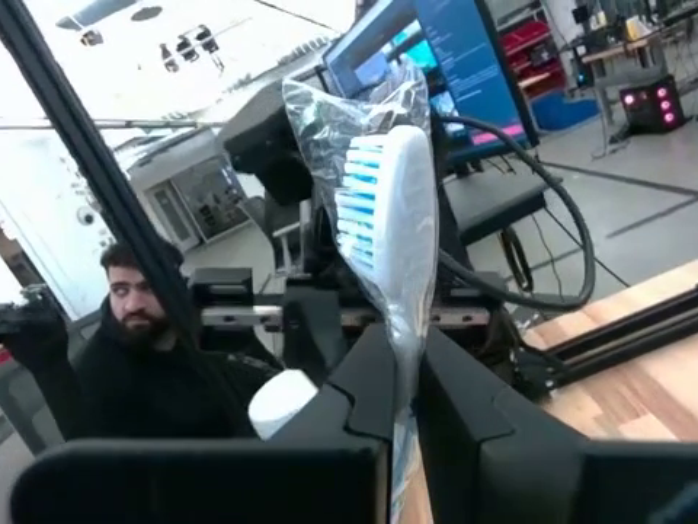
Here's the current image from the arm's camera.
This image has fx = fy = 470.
Quick one: the spot at (489, 146) or the spot at (697, 35), which is farther out from the camera?
The more distant is the spot at (697, 35).

Order the spot at (428, 438) and the spot at (463, 230) by distance to the camera: which is closest?
The spot at (428, 438) is closer to the camera.

I need to know which of the spot at (564, 470) and the spot at (434, 28) is farther from the camera.
The farther one is the spot at (434, 28).

